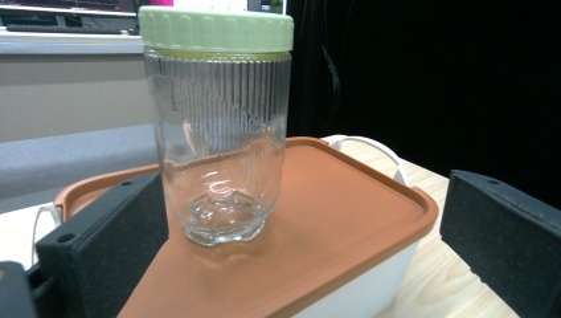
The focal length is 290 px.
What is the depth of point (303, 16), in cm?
133.3
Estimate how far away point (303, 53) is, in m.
1.404
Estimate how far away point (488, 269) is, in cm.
7.6
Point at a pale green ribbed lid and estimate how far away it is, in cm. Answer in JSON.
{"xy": [176, 28], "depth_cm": 12.2}
